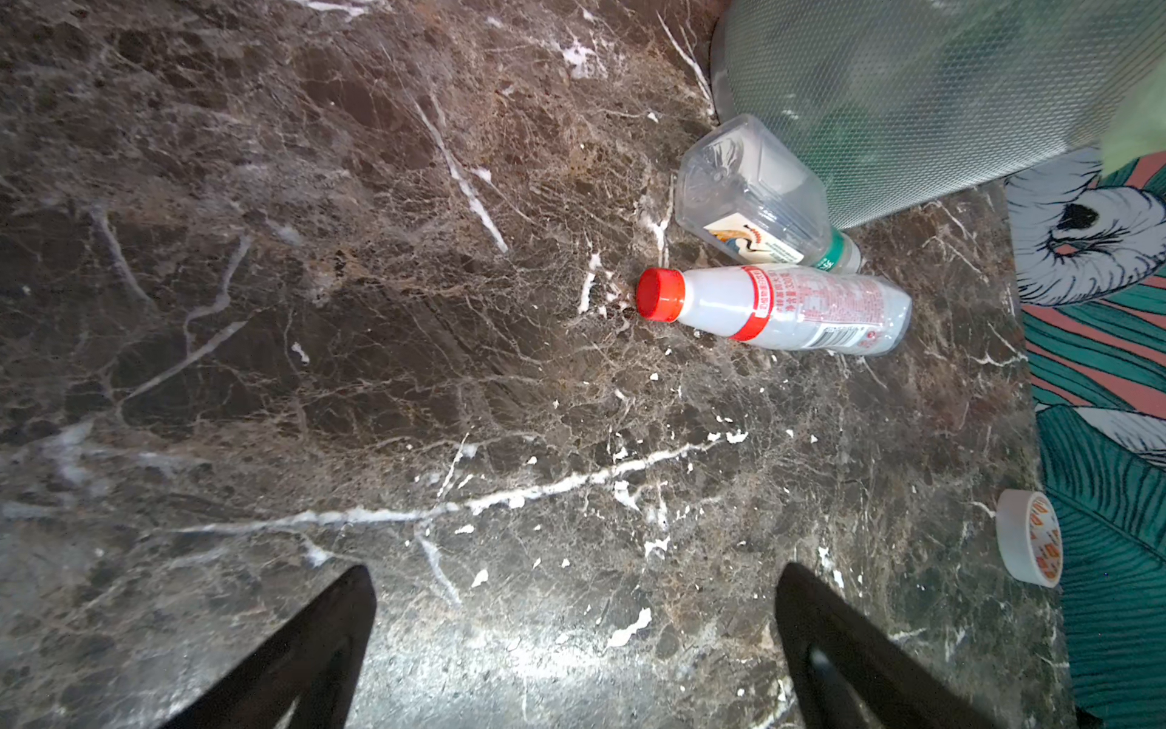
Prompt: Hey, how wide's the red-capped bottle at pixel [782, 308]?
Response: Roughly 0.051 meters

Prompt: Roughly how far is the red-capped bottle at pixel [782, 308] from the tape roll at pixel [1030, 538] in the actual scene?
Response: Roughly 0.440 meters

Prompt: Where along the depth axis is the tape roll at pixel [1030, 538], counting from the camera?
Response: Roughly 0.427 meters

